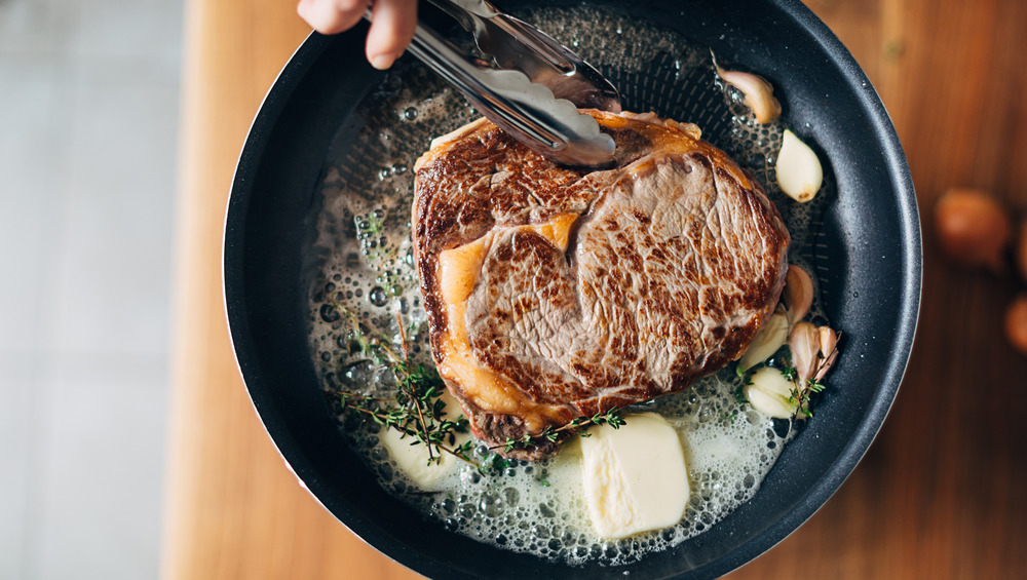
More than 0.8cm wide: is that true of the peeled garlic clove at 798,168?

Yep.

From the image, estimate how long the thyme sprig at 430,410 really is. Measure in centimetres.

About 12.2cm.

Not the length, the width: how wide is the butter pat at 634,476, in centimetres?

About 4.5cm.

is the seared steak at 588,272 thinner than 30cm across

Yep.

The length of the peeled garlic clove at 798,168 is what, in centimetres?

About 3.3cm.

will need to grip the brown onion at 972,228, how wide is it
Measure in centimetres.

About 4.1cm.

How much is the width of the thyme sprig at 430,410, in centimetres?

About 3.7cm.

